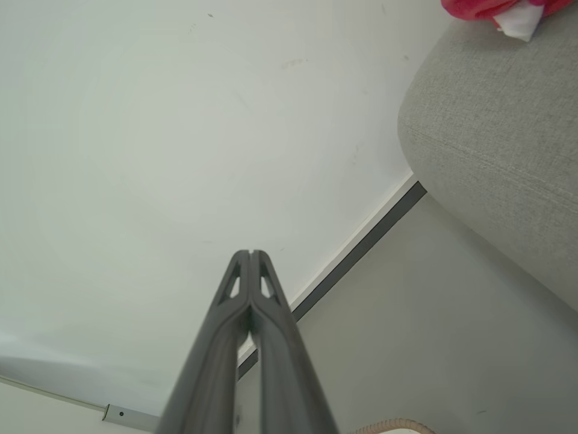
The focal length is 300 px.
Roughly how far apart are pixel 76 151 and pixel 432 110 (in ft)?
2.069

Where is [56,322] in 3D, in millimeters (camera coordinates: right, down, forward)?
(-675, 303, 757)

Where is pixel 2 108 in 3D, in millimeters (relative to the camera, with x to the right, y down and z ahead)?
(-546, -211, 506)

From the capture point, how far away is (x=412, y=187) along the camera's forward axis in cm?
71.7

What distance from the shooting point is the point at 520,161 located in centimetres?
23.2

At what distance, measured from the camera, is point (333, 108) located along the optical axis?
620 millimetres

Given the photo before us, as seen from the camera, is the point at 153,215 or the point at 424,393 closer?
the point at 424,393

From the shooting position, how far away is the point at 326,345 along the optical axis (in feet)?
2.514

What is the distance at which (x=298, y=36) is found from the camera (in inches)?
21.74

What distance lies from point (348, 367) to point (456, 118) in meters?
0.580

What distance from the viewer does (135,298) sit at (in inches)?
29.92

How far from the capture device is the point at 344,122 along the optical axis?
2.087 ft

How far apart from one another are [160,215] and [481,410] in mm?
695

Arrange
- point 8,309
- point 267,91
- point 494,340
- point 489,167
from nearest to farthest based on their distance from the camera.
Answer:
point 489,167 → point 494,340 → point 267,91 → point 8,309

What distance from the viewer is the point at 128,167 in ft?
1.975

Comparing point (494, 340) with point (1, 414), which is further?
point (1, 414)

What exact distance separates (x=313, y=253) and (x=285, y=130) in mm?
322

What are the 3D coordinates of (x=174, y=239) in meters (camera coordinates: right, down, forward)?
(-0.282, 0.053, 0.697)

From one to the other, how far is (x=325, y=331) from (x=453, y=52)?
673 mm

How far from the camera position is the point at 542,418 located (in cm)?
38.3

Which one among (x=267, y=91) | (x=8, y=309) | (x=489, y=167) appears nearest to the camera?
(x=489, y=167)

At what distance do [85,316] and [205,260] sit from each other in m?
0.406

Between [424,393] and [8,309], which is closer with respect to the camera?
[424,393]
